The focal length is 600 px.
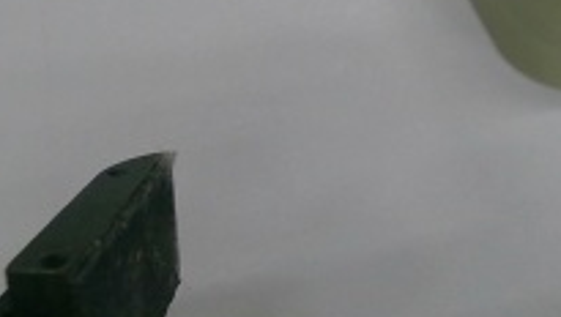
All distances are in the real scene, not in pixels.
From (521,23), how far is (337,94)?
53 mm

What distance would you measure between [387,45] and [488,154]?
1.74 inches

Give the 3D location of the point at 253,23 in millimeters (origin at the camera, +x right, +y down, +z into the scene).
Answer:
(-8, -40, 174)

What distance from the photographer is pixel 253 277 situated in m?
0.132

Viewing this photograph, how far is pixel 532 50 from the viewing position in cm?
15.8

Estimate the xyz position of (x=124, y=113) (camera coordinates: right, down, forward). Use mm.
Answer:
(-40, -12, 157)

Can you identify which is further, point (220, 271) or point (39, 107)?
point (39, 107)

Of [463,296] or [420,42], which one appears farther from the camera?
[420,42]

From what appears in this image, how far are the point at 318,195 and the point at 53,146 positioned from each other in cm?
6.7

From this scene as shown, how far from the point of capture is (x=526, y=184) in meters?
0.144

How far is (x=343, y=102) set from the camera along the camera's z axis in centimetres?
15.8

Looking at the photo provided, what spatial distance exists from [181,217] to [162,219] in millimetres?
49

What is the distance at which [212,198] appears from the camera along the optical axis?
14.3 cm

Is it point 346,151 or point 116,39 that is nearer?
point 346,151

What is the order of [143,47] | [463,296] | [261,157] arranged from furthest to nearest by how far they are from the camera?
[143,47] → [261,157] → [463,296]

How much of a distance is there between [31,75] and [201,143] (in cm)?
5.2

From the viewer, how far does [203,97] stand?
0.524 ft

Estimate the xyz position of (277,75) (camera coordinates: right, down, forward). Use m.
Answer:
(-0.001, -0.023, 0.164)

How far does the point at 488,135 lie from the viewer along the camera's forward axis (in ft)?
0.501

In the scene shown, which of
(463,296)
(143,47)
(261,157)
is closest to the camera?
(463,296)

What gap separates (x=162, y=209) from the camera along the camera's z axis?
0.092 meters

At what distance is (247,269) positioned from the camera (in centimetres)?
13.3

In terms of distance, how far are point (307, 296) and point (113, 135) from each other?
6.5cm
